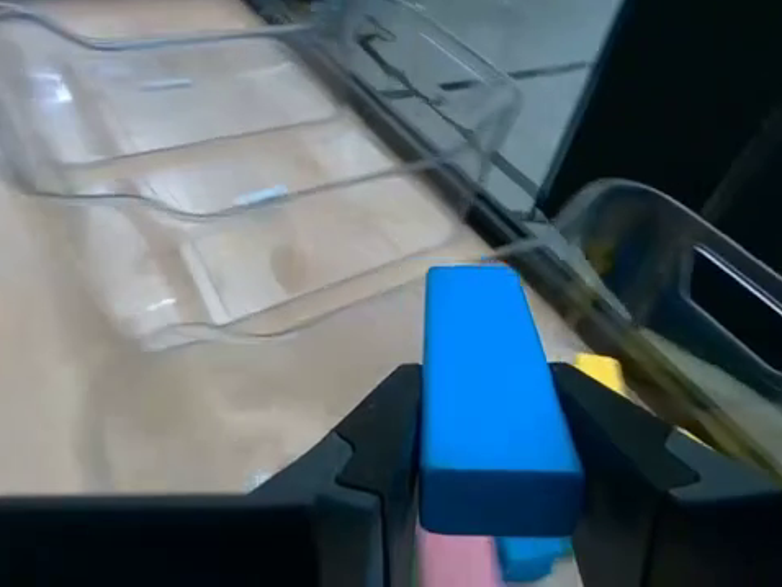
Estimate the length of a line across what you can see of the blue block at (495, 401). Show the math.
Real span ~ 2.3 cm
Edge pixels: (422, 401), (557, 401)
Span in pixels = 557 - 422 = 135 px
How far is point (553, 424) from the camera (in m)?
0.085
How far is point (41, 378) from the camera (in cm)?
24.9
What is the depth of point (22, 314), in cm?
27.0
